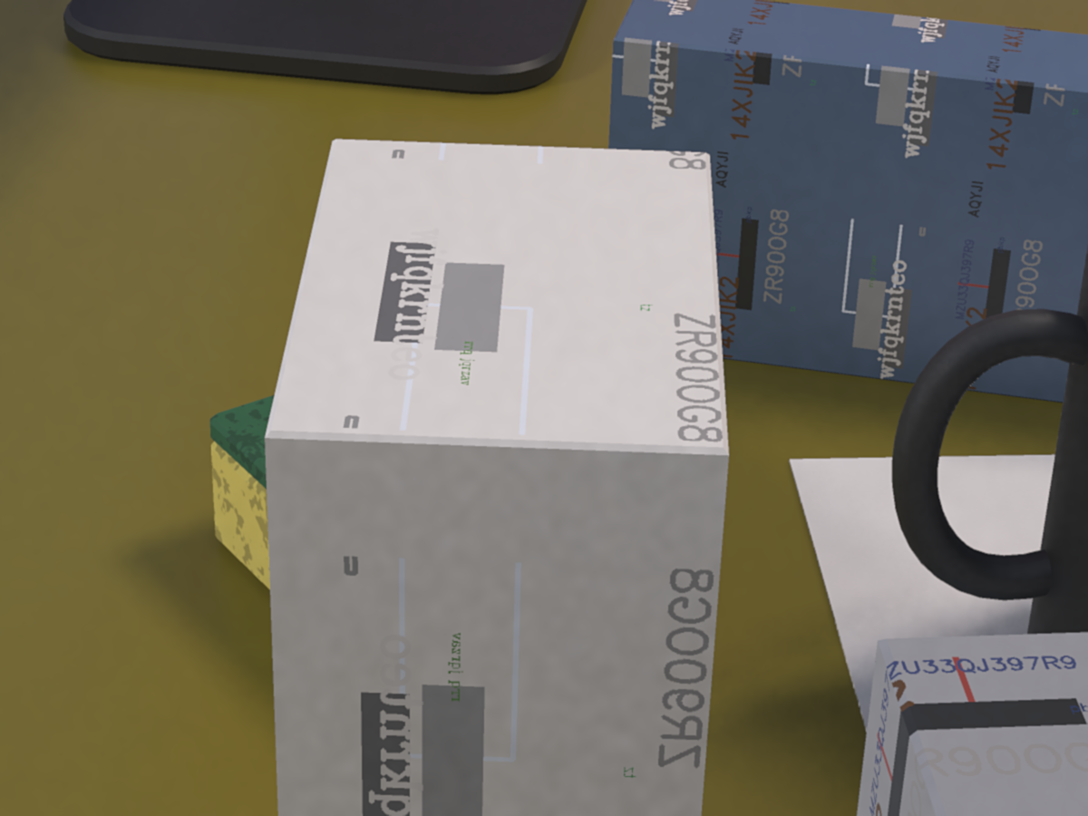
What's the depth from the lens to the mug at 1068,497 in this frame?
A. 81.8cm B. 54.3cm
B
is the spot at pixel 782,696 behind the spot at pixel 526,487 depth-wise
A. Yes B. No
A
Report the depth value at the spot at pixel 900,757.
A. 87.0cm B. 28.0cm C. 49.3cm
B
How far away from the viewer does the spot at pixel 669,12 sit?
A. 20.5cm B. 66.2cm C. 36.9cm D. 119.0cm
B
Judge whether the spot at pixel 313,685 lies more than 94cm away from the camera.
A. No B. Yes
A
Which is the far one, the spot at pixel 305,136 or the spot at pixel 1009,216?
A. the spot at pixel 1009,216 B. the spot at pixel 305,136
B
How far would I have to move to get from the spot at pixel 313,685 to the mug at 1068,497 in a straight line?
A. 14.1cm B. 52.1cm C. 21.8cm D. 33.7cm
C
